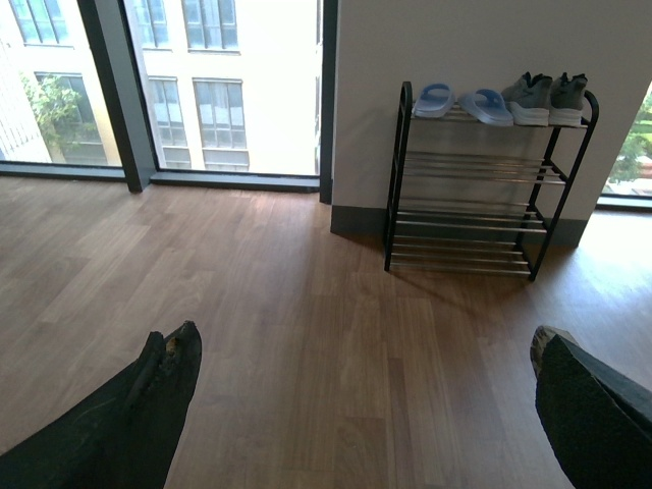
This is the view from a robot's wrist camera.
As far as I can tell, the slides at (492, 108) are 108 cm from the camera.
From the viewpoint of this photo, the sneakers at (548, 99) are 105 cm away.
The camera is separated from pixel (29, 348) by 98 cm.
Of pixel (280, 220) and pixel (616, 347), nearest the camera position is pixel (616, 347).
